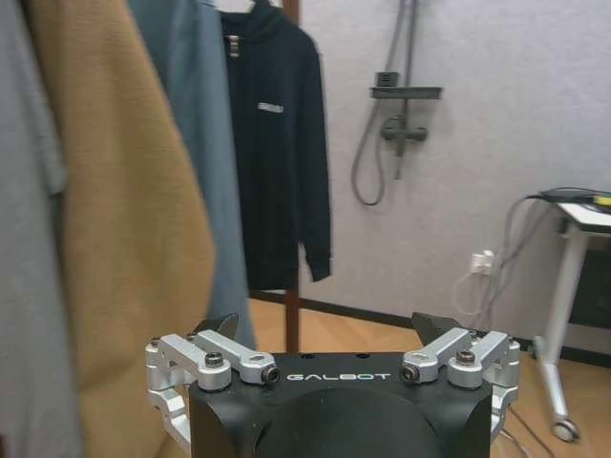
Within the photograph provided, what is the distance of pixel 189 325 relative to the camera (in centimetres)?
43.9

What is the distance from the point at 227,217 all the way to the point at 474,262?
138.6 cm

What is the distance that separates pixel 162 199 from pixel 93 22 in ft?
0.598

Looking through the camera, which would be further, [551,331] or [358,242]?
[358,242]

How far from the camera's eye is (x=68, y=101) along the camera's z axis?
37.0 centimetres

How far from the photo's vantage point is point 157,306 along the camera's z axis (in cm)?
44.8

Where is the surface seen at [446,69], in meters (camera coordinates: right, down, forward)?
(0.554, -0.659, 1.499)

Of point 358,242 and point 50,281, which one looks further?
point 358,242

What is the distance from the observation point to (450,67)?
1491 mm

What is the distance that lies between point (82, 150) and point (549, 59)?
62.79 inches

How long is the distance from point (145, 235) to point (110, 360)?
147 mm

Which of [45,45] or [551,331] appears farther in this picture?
[551,331]

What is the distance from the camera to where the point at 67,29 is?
1.165 ft

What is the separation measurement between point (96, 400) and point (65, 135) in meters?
0.284

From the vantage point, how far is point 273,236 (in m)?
0.919

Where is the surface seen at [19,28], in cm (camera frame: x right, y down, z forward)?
(-25.5, -18.2, 33.1)

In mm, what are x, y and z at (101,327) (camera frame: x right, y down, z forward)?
(-228, 104, 414)

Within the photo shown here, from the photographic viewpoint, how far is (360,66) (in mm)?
1605

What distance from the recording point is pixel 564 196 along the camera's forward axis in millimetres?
1259

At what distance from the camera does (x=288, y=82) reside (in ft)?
2.755

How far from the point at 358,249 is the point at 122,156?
1514 mm

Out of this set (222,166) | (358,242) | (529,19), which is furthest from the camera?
(358,242)

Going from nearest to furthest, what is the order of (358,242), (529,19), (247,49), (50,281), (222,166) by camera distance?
(50,281), (222,166), (247,49), (529,19), (358,242)
